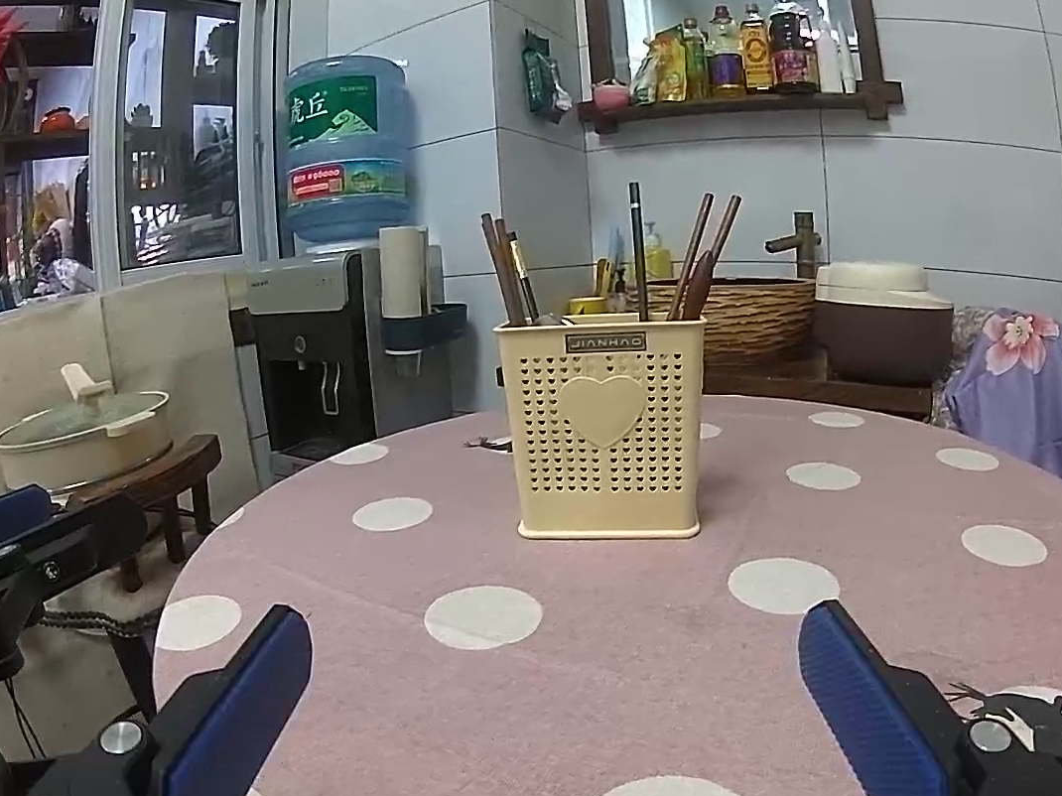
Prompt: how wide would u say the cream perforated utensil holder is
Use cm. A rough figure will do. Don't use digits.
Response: Thirteen centimetres

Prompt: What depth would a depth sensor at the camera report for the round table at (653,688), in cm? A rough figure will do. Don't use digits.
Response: Twenty-eight centimetres

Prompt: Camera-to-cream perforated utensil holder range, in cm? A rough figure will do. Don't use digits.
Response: Forty-two centimetres

